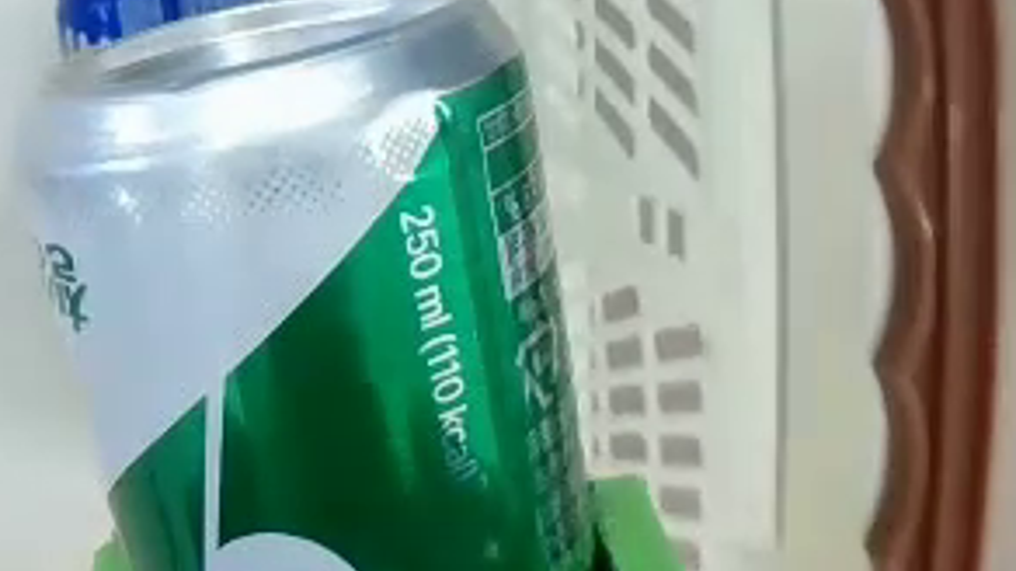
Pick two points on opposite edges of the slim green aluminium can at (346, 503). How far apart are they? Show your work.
Actual size: about 4.2 cm
Edges: (122, 541), (578, 464)
Apparent size = sqrt((578 - 122)^2 + (541 - 464)^2) = 462 px
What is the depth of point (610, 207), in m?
0.285
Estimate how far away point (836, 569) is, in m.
0.170
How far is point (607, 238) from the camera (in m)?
0.291
